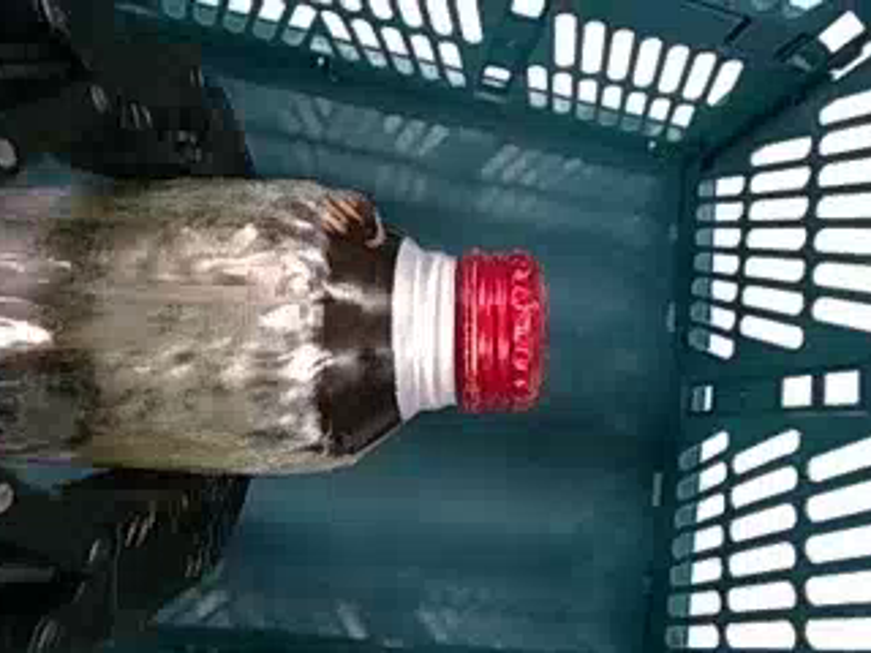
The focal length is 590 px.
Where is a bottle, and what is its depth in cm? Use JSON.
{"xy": [197, 327], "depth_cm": 12.3}
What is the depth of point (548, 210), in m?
0.32
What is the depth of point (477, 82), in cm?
29.6
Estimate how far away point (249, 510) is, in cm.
27.1
